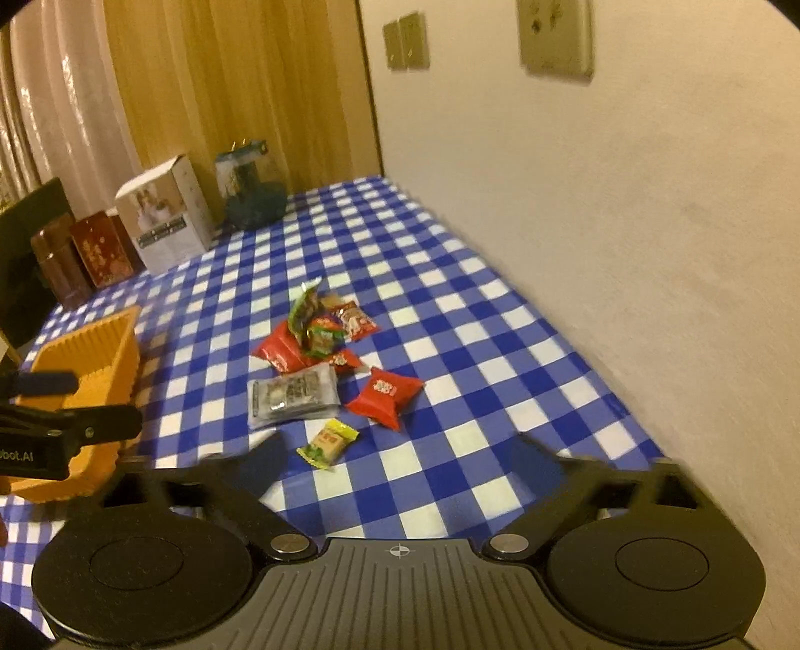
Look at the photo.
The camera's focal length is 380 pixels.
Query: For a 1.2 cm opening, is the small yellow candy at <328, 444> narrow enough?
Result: No.
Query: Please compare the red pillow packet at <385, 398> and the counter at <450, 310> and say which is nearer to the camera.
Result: The red pillow packet.
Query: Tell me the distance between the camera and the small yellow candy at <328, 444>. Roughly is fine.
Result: 28 cm.
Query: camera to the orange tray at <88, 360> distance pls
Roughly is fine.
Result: 41 cm.
